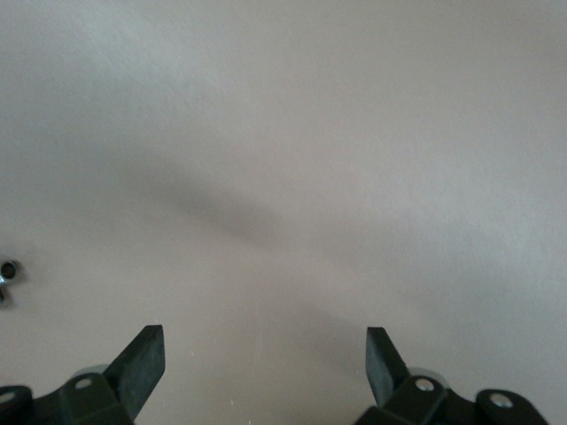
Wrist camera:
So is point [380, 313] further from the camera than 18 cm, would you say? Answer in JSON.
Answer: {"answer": true}
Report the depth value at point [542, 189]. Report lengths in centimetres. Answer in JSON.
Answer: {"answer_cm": 26.9}
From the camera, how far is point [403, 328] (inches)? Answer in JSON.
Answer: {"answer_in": 11.5}
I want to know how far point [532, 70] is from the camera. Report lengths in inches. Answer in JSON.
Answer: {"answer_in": 10.0}
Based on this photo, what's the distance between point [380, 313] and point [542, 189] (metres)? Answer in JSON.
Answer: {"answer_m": 0.163}
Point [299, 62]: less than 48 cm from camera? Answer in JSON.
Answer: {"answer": true}
